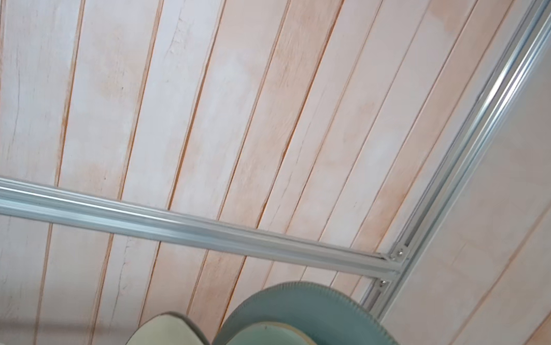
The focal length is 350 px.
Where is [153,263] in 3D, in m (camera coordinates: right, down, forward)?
(-0.180, 0.124, 0.479)

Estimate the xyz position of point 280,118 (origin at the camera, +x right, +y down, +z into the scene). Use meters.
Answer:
(0.003, -0.065, 0.497)

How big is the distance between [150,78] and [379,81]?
1.037 feet

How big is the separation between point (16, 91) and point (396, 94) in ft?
1.606

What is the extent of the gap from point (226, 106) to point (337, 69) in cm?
15.9

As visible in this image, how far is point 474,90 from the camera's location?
1.981 ft

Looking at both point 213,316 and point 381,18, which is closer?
point 381,18

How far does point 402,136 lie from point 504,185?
6.38 inches

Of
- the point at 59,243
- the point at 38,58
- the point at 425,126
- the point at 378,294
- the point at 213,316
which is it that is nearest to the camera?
the point at 38,58

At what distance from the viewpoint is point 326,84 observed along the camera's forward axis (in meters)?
0.509

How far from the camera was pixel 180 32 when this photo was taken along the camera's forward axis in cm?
41.7

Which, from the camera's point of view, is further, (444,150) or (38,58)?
(444,150)

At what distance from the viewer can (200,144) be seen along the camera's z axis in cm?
46.2

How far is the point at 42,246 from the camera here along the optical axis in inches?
16.00

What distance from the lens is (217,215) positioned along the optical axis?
501 millimetres

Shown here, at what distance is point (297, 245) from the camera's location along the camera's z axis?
1.796 feet

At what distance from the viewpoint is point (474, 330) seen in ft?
1.767

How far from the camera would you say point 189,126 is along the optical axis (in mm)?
450

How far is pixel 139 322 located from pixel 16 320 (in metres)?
0.167

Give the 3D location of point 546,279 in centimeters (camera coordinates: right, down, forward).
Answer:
(35.7, 13.6, 49.2)

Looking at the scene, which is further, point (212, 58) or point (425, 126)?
point (425, 126)

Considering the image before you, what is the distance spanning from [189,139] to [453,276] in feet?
1.531

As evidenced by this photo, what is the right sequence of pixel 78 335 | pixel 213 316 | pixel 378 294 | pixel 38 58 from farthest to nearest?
pixel 378 294, pixel 213 316, pixel 78 335, pixel 38 58
